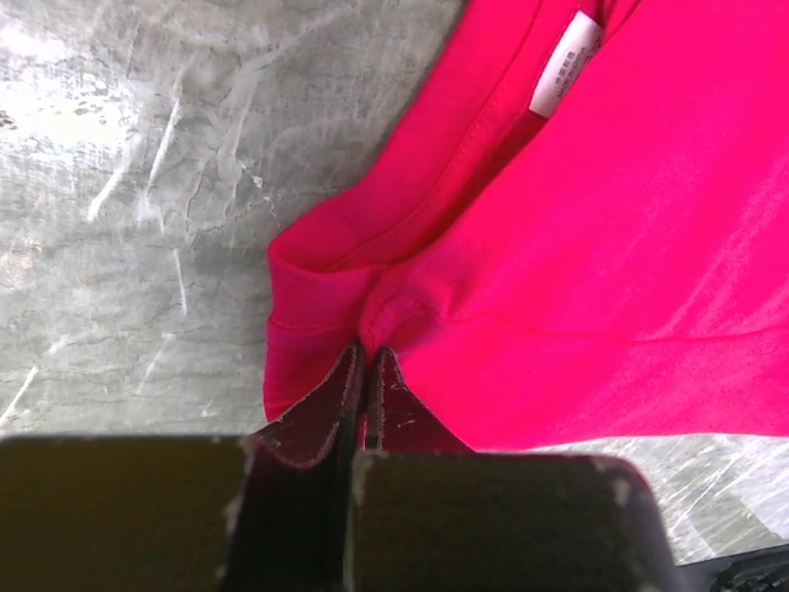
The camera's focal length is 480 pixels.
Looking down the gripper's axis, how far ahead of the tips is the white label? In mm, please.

about 46 millimetres

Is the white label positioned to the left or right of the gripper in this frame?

right

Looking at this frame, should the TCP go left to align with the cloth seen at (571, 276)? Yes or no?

no

